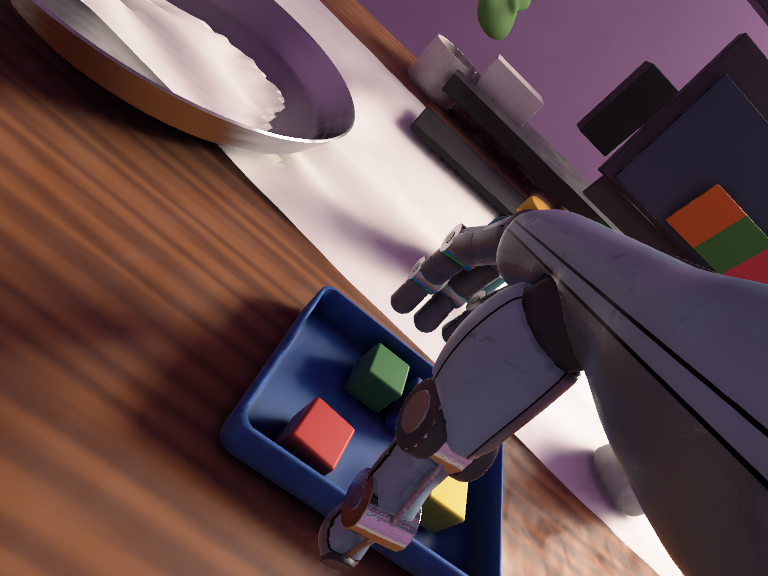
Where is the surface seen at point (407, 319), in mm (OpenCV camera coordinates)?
(21, 28, 369)

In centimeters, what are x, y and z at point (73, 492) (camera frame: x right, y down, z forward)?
(-12.1, 8.0, 16.4)

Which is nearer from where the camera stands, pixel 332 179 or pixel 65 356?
pixel 65 356

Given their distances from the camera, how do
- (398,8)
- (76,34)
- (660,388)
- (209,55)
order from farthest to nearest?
1. (398,8)
2. (209,55)
3. (76,34)
4. (660,388)

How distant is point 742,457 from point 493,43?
1.56m

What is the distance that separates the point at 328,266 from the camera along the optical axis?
13.56 inches

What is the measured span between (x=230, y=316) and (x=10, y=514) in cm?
13.0

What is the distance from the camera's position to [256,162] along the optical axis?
14.02 inches

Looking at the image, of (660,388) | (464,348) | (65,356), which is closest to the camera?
(660,388)

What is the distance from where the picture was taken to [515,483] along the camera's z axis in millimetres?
330

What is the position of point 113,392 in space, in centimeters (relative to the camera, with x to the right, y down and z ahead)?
(-12.4, 4.8, 19.3)

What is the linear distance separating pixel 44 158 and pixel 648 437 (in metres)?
0.31

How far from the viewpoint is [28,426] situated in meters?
0.17

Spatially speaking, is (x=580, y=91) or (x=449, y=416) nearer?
(x=449, y=416)

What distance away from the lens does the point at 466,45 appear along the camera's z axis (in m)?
1.37

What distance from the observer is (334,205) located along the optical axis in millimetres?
389

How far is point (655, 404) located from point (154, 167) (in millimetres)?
319

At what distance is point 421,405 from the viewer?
0.12 metres

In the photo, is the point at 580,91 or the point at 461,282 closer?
the point at 461,282

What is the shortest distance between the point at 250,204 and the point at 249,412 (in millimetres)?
171

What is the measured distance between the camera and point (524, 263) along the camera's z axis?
0.12 m

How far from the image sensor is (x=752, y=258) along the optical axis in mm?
745

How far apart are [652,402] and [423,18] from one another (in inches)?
61.92
